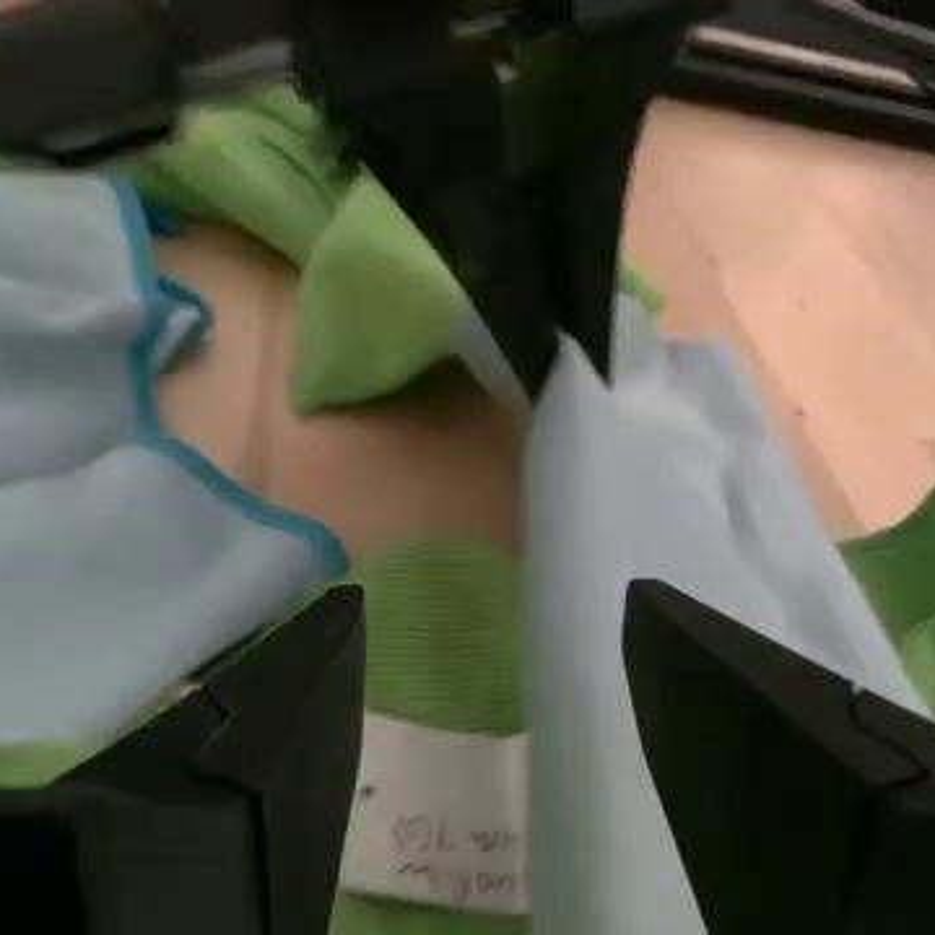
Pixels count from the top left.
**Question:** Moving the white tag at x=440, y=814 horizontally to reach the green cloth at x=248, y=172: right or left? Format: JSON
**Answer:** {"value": "left"}

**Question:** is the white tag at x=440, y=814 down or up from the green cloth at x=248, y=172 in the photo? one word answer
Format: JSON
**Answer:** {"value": "down"}

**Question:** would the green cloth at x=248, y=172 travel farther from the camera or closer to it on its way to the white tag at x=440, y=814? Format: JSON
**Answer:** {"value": "closer"}

